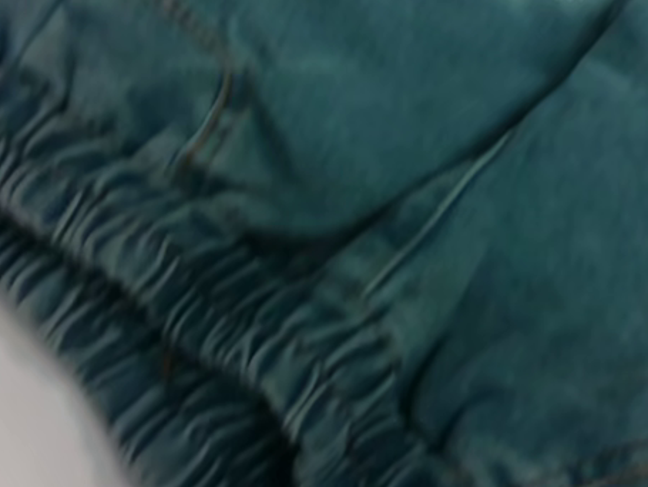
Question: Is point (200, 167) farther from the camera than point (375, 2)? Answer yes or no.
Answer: No

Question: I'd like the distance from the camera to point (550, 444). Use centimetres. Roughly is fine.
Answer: 26

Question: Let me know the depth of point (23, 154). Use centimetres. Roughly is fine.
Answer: 26

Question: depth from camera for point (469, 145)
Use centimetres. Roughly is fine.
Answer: 32

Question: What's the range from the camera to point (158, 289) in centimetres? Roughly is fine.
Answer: 24

